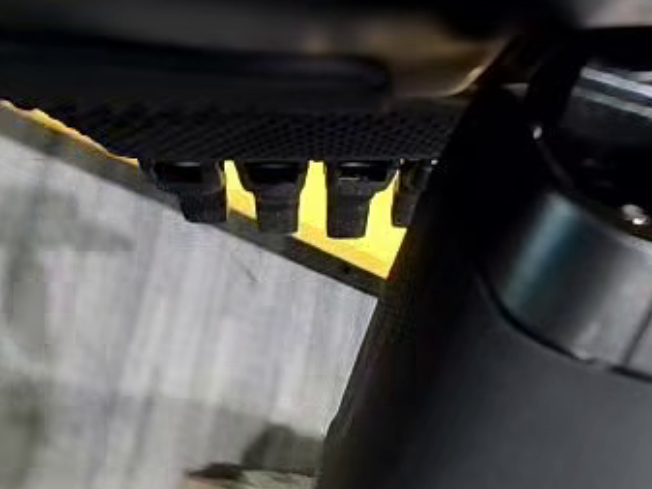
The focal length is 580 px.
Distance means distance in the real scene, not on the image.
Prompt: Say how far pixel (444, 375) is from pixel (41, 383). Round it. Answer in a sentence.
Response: My estimate is 63 cm.

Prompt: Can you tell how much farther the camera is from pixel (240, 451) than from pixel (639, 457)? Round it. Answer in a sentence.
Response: Pixel (240, 451) is 68 cm farther back.

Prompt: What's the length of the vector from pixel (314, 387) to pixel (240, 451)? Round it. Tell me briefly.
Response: ~14 cm

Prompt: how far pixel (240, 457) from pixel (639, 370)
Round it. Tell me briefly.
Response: Straight line: 75 cm.

